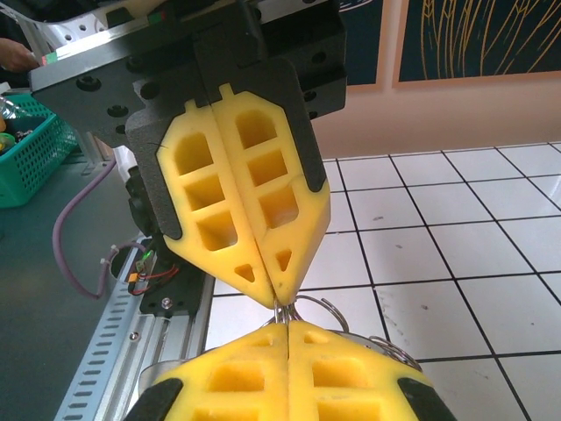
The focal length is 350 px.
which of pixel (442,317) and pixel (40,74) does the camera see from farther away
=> Pixel (442,317).
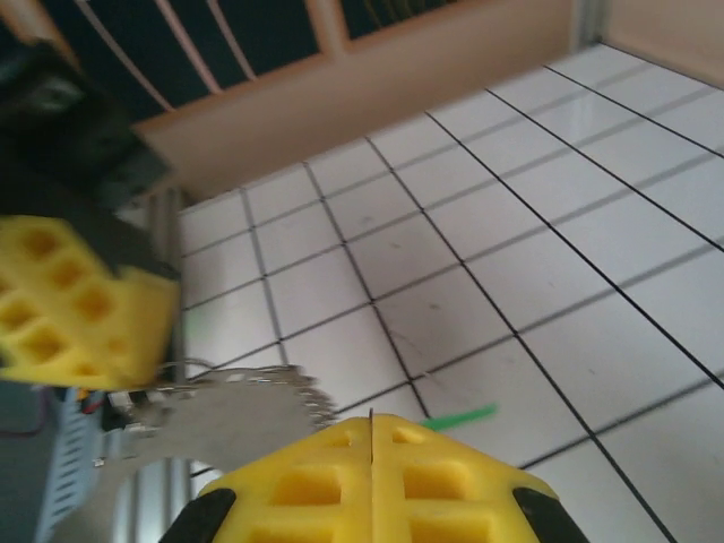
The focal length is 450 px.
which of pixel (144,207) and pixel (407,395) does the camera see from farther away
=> Pixel (144,207).
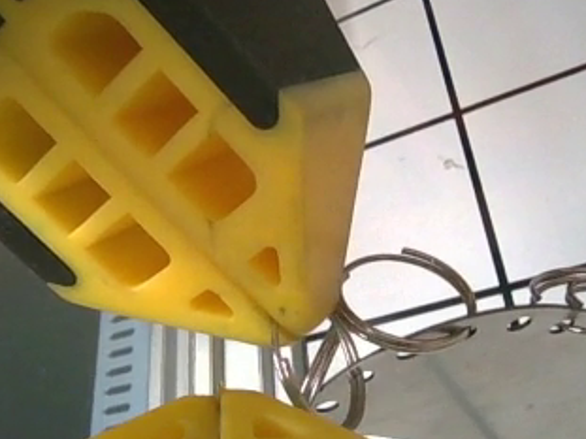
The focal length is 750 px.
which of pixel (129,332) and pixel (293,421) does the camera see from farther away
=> Pixel (129,332).
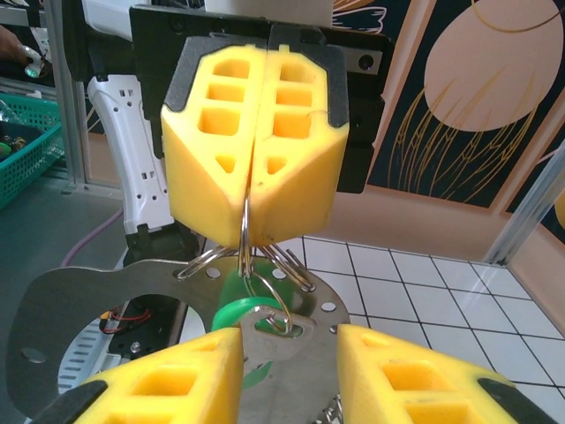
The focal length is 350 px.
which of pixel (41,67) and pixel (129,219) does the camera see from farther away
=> Pixel (41,67).
